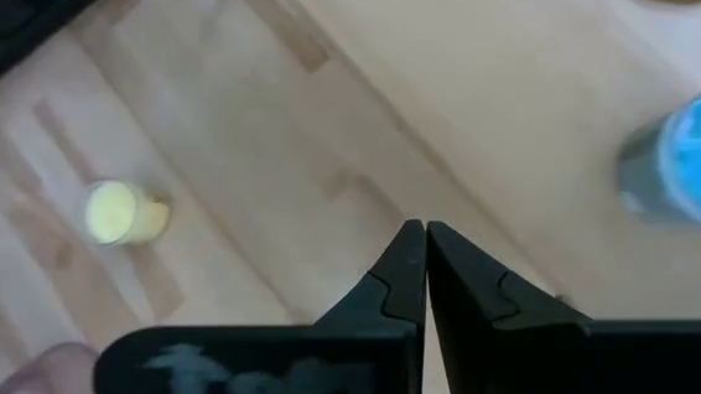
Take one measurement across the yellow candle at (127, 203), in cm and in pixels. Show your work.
Physical size ≈ 4.5 cm
Opposite edges: (127, 182), (127, 242)
Size in pixels = 242 - 182 = 60 px
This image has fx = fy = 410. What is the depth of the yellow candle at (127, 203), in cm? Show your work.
Distance = focal length × physical size / size in pixels = 410 × 4.5 / 60 = 30.8 cm
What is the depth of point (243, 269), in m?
0.329
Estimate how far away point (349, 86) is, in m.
0.348
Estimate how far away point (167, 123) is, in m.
0.355
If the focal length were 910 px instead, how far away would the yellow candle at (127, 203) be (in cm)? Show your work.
Distance = focal length × physical size / size in pixels = 910 × 4.5 / 60 = 68.2 cm
